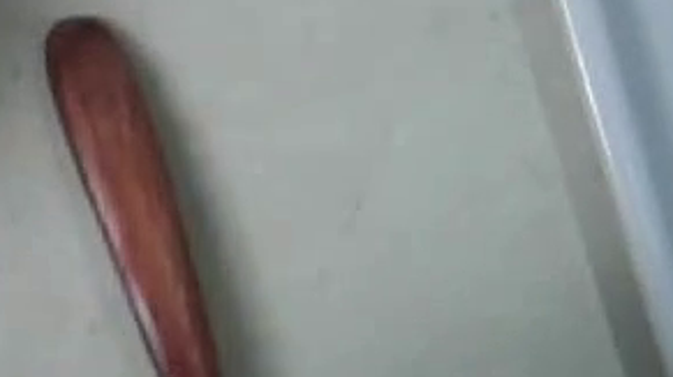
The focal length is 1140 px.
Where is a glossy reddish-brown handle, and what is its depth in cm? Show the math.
Pixel: (100, 98)
Edges: (129, 295), (195, 273)
Size in pixels = sqrt((195 - 129)^2 + (295 - 273)^2) = 70 px
Physical size ≈ 1.2 cm
Distance = focal length * physical size / size in pixels = 1140 * 1.2 / 70 = 19.5 cm
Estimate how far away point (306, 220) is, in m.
0.199
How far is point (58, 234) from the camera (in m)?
0.196
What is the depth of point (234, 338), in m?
0.199
